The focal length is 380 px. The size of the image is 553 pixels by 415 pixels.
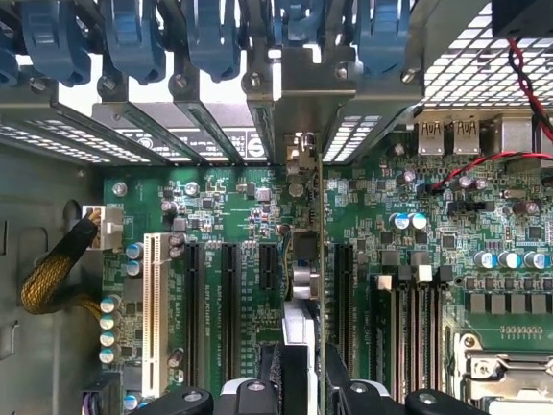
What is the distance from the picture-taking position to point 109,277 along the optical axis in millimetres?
211

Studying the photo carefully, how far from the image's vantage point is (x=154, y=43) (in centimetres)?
9.2

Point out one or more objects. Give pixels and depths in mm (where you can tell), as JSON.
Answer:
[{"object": "gpu", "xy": [310, 267]}, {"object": "yellow-sleeved cable", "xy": [54, 277]}, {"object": "green motherboard", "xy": [500, 219], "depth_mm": 206}]

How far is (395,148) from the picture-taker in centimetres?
20.1

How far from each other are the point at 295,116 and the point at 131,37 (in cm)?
5.2

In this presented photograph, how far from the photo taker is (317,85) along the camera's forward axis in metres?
0.101

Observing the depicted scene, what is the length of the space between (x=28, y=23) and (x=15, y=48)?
1.6 cm

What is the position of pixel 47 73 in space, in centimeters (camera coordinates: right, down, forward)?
(-5.9, -3.5, 9.6)

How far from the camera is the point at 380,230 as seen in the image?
0.209m

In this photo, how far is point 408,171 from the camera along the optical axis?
0.660ft

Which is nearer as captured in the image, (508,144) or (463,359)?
(508,144)

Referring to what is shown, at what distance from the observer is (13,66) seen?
0.100 metres

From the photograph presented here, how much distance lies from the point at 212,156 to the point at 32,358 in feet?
0.413

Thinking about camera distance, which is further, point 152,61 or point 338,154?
point 338,154

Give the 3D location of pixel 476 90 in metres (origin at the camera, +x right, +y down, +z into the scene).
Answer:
(0.081, -0.047, 0.153)

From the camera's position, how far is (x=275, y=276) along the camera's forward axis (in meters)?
0.205

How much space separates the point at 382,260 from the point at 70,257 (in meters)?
0.152

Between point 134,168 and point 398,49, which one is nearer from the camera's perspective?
point 398,49
